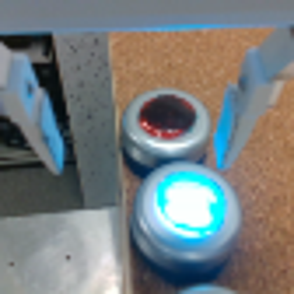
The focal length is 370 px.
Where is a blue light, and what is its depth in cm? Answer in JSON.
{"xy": [190, 204], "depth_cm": 21.8}
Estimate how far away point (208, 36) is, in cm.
40.1
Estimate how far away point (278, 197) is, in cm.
27.5
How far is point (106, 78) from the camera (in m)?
1.061
